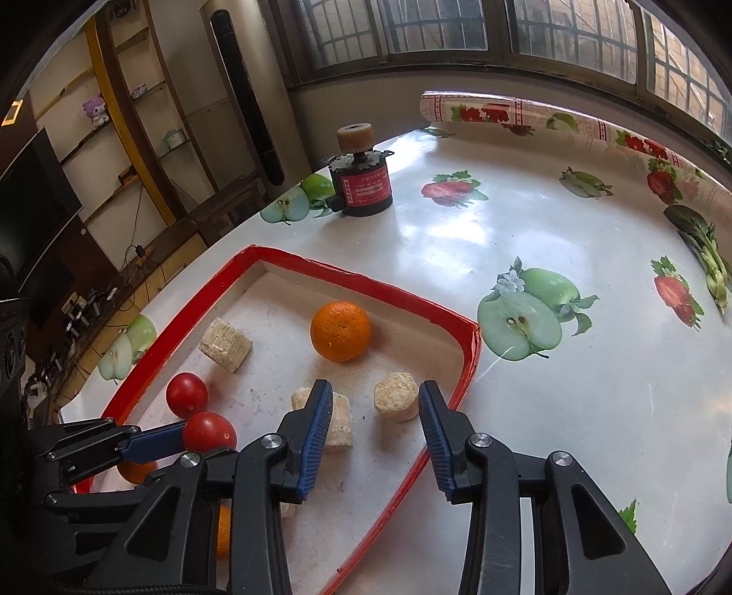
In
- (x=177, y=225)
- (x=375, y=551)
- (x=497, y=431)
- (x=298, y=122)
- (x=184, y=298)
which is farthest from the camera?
(x=298, y=122)

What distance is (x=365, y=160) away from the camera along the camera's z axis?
243 millimetres

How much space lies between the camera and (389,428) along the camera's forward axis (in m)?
0.14

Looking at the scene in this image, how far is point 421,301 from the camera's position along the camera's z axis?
0.15 metres

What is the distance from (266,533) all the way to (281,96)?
1.98m

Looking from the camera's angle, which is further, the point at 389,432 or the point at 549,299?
the point at 549,299

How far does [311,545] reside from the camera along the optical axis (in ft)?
0.35

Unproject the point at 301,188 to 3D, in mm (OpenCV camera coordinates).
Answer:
(-84, -148, 299)

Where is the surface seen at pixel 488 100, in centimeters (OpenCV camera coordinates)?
(16.5, -30.8, 29.2)

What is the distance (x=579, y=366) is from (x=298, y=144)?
198.1 cm

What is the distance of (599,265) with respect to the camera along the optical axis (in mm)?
182

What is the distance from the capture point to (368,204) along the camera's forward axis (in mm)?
268

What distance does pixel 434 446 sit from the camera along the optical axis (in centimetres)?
8.5

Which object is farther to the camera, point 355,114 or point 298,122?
point 298,122

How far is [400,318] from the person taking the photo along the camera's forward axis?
176 millimetres

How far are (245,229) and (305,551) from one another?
29.1cm

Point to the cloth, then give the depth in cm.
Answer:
(526, 119), 27.4 cm

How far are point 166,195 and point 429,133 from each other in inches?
71.27
